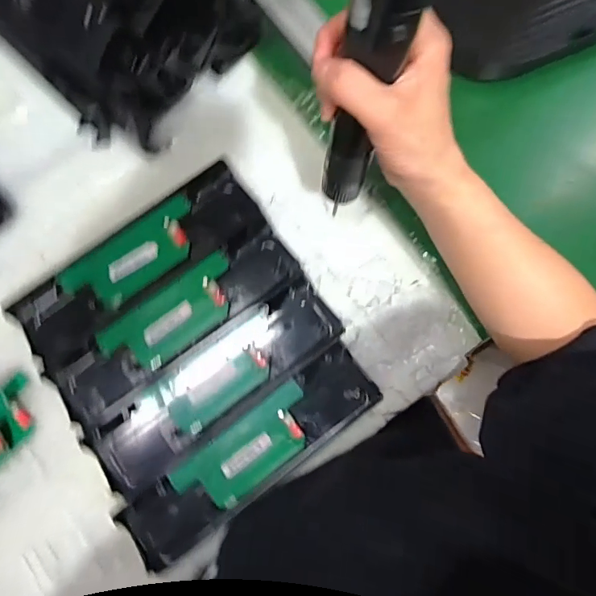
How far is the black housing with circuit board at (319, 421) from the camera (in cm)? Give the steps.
Edge pixels: (135, 545), (361, 369)
Actual size: about 25.5 cm
Size in pixels = sqrt((361 - 135)^2 + (545 - 369)^2) = 286 px
Focal length: about 450 px
Distance from the camera = focal length * actual size / size in pixels = 450 * 25.5 / 286 = 40.1 cm
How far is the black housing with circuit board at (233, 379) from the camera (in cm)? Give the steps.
Edge pixels: (104, 465), (322, 301)
Actual size: about 24.8 cm
Size in pixels = sqrt((322 - 104)^2 + (465 - 301)^2) = 273 px
Distance from the camera = focal length * actual size / size in pixels = 450 * 24.8 / 273 = 40.9 cm
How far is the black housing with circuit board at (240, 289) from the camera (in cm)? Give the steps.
Edge pixels: (56, 382), (285, 248)
Actual size: about 24.7 cm
Size in pixels = sqrt((285 - 56)^2 + (382 - 248)^2) = 265 px
Distance from the camera = focal length * actual size / size in pixels = 450 * 24.7 / 265 = 41.9 cm
